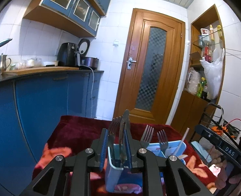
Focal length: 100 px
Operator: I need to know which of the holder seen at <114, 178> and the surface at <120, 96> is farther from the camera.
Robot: the surface at <120, 96>
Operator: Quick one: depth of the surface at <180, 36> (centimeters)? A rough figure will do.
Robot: 111 centimeters
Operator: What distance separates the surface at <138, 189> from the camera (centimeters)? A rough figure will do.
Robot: 14 centimeters
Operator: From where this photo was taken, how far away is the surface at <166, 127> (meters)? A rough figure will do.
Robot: 0.50 meters
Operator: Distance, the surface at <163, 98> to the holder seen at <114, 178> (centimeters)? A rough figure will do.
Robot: 143 centimeters
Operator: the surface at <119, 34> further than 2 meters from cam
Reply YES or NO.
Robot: NO
